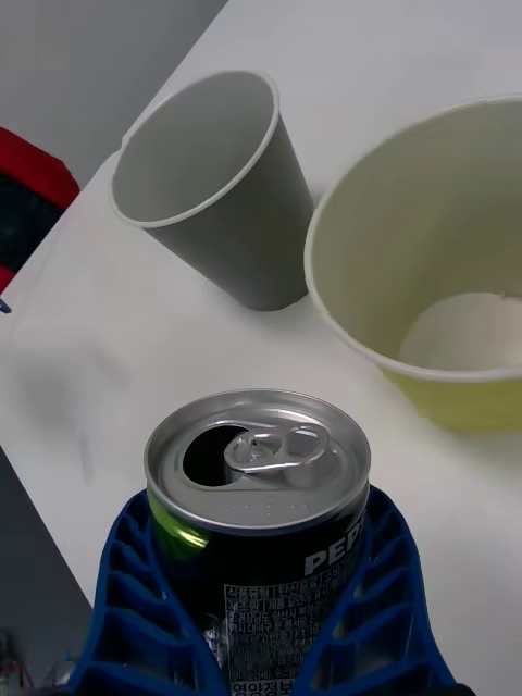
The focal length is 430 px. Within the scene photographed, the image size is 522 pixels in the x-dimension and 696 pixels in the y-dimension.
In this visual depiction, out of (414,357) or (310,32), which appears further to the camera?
(310,32)

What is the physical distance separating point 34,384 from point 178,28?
1085 millimetres

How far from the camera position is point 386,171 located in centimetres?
33.4

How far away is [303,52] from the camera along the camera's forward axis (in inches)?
30.82

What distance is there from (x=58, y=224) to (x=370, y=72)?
2.301 feet

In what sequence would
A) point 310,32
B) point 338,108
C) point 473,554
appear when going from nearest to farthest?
point 473,554 → point 338,108 → point 310,32

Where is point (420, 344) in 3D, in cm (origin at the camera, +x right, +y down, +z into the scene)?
(18.1, -0.8, 47.3)

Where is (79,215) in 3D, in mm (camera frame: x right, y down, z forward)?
(-382, -293, 920)

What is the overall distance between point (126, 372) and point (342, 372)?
0.34 meters

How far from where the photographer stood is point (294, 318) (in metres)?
0.57

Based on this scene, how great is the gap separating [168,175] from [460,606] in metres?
0.55

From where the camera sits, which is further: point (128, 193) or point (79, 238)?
point (79, 238)

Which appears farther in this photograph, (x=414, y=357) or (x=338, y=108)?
(x=338, y=108)

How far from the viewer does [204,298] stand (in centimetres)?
65.5

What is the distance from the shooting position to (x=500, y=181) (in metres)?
0.33

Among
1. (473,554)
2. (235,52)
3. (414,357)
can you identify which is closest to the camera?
(473,554)

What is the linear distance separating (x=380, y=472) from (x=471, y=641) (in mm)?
155

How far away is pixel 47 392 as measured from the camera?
723 millimetres

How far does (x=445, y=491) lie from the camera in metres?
0.41

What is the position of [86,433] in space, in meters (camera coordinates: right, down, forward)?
(-0.257, 0.124, 0.644)

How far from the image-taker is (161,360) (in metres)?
0.64

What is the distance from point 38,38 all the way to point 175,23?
14.48 inches

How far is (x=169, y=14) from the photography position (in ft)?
3.84
